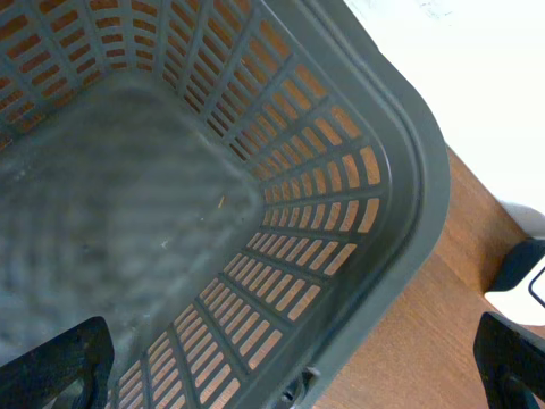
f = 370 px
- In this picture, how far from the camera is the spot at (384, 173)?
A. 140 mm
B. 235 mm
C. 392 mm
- B.
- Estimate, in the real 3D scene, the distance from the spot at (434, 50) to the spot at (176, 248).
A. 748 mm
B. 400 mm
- B.
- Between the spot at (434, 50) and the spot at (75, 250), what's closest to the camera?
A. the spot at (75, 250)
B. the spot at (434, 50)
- A.
